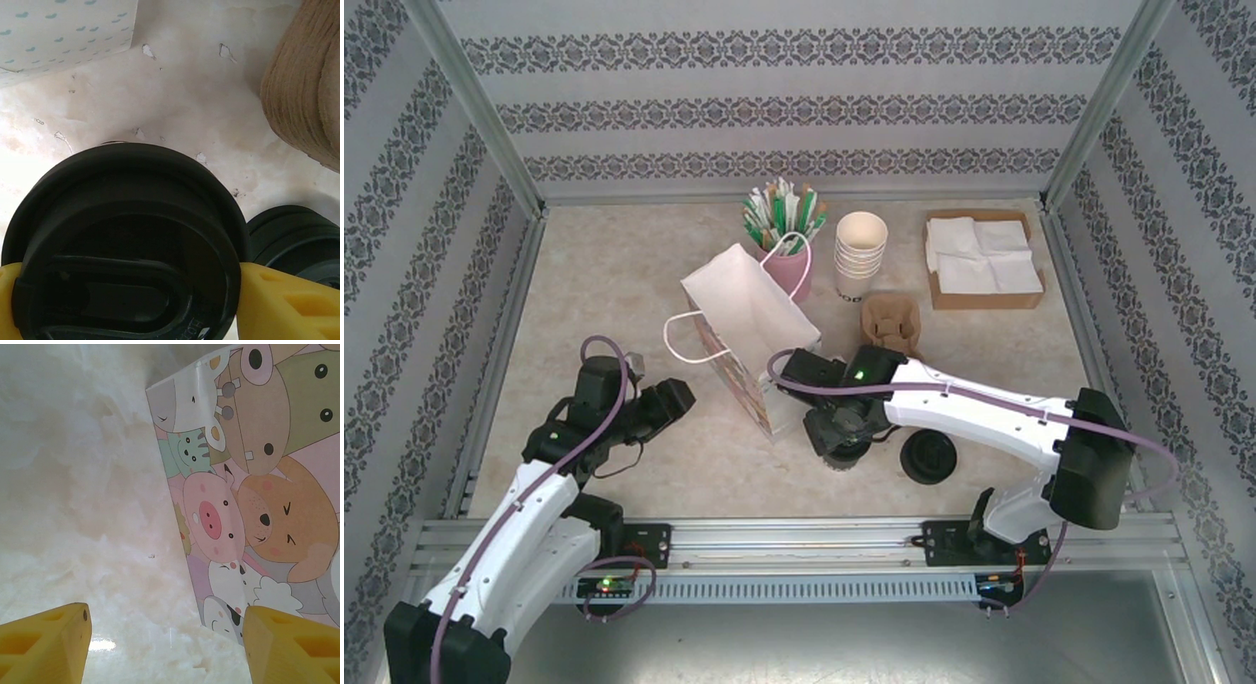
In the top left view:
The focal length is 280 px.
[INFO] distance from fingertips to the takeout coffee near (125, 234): 20mm
